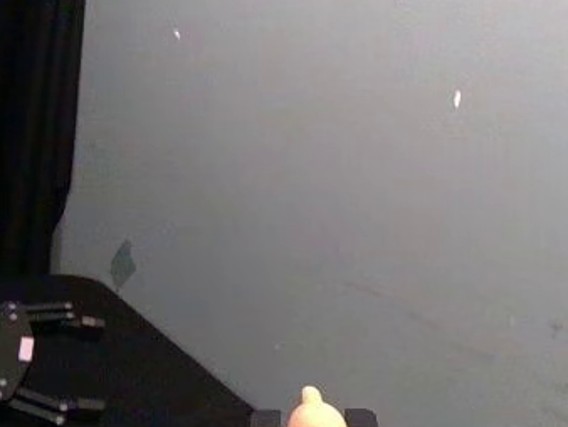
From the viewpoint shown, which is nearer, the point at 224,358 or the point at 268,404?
the point at 268,404

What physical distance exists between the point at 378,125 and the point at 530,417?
0.27 meters

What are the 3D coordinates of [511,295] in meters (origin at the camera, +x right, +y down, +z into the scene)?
(0.168, 0.060, 0.488)

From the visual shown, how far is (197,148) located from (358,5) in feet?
0.92

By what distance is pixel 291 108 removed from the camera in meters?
0.67

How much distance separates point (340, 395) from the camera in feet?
2.02

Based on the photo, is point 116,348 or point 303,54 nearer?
point 303,54

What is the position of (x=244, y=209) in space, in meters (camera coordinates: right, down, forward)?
(-0.043, -0.005, 0.727)

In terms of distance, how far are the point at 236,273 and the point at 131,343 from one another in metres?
0.17

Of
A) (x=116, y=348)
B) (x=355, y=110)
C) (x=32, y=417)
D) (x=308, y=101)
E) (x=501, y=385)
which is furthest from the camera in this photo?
(x=116, y=348)

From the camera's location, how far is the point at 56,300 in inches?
34.56

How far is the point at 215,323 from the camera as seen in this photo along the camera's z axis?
2.505ft

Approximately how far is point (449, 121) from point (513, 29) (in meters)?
0.08

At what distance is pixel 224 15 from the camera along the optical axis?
0.76m

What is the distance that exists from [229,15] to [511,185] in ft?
1.32

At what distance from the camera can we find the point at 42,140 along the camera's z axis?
3.345ft

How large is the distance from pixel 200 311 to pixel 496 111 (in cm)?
43.3

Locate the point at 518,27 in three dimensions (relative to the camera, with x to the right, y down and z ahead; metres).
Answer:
(0.172, -0.136, 0.486)

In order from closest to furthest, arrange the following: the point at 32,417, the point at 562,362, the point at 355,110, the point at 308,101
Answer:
the point at 32,417, the point at 562,362, the point at 355,110, the point at 308,101

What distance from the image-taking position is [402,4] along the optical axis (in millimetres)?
566

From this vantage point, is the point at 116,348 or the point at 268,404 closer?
the point at 268,404

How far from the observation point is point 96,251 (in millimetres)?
994

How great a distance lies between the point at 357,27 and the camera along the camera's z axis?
23.78 inches
